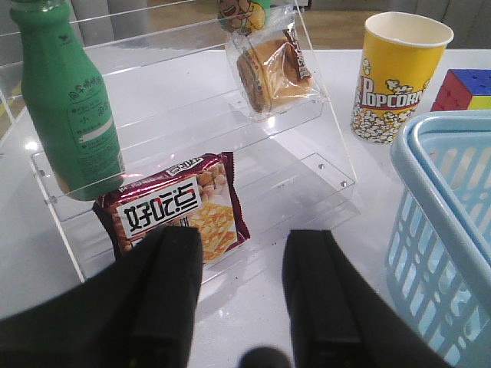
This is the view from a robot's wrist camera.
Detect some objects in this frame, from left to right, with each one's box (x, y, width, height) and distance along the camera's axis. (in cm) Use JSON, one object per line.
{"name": "green bottle", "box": [11, 0, 113, 200], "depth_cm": 30.1}
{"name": "clear acrylic shelf", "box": [31, 5, 323, 277], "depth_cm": 72.5}
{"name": "packaged bread", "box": [93, 153, 156, 109], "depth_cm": 38.1}
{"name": "packaged bread", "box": [237, 35, 75, 78], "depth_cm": 43.3}
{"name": "yellow popcorn cup", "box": [351, 12, 102, 131], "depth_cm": 50.7}
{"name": "light blue plastic basket", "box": [386, 111, 105, 257], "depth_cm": 31.6}
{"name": "colorful cube", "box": [431, 69, 60, 42], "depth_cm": 59.5}

